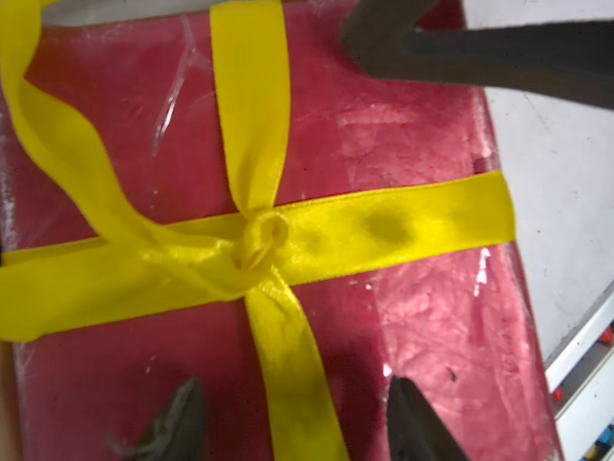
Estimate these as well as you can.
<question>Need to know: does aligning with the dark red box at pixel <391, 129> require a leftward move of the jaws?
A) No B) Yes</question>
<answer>A) No</answer>
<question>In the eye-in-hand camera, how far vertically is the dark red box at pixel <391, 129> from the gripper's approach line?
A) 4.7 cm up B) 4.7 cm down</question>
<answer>A) 4.7 cm up</answer>
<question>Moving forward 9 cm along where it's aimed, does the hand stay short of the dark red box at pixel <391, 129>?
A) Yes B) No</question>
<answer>B) No</answer>
